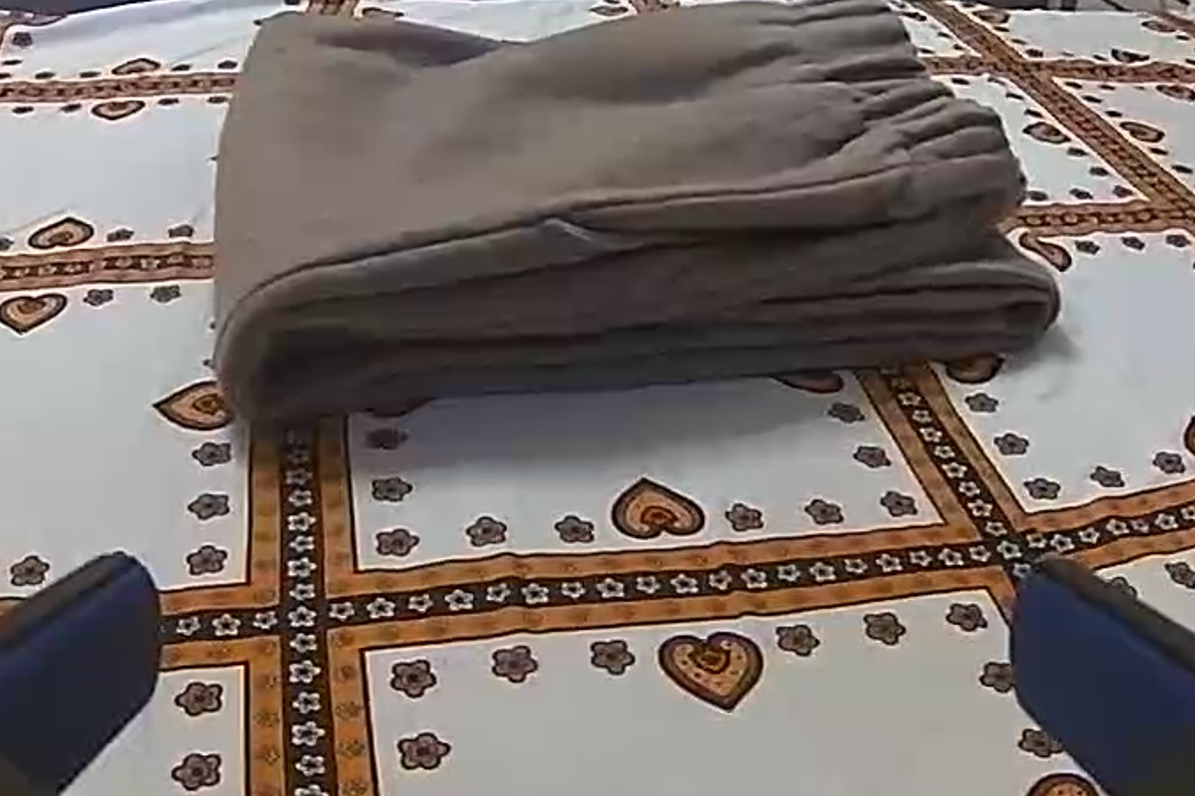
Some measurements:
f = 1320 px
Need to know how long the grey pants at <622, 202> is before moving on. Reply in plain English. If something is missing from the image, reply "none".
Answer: Somewhere around 28.0 centimetres.
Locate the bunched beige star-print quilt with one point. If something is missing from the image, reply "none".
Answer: none
